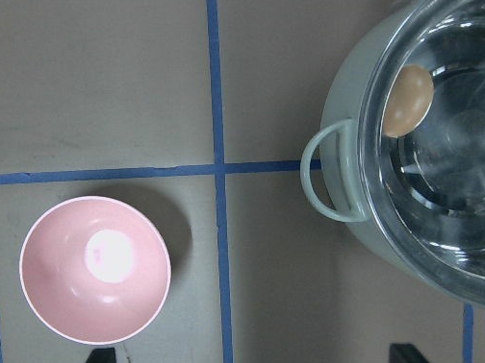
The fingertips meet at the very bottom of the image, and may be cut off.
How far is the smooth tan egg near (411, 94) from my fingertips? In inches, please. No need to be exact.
About 11 inches.
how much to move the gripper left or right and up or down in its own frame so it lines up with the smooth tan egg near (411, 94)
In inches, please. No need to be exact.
Right by 6 inches, then up by 5 inches.
